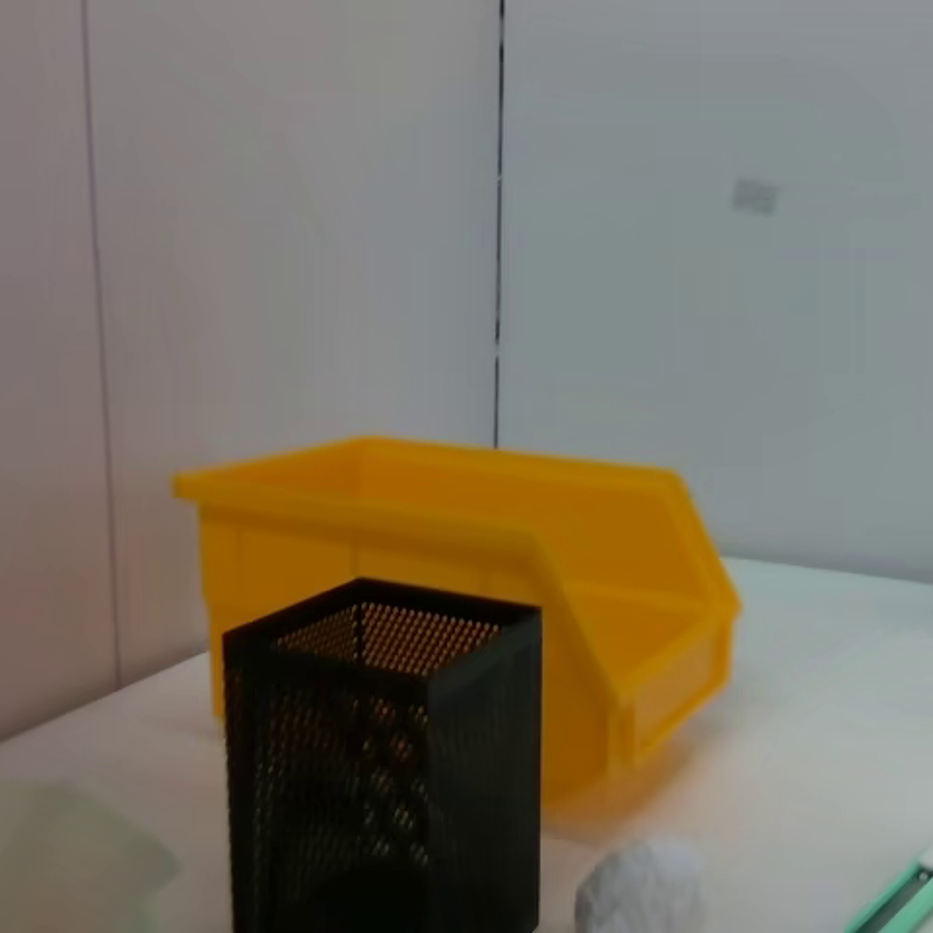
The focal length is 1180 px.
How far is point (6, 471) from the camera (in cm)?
52.8
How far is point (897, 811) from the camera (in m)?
0.477
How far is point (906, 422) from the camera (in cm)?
81.3
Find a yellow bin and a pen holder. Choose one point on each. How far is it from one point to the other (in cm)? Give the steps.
Yellow bin: at (603, 545), depth ≈ 55.6 cm
Pen holder: at (383, 700), depth ≈ 31.7 cm
Offset in the image plane ≈ 8.0 cm
Depth offset = 55.6 − 31.7 = 23.9 cm
Distance = √(offset in the image plane² + depth offset²) = √(8.0² + 23.9²) = 25.2 cm
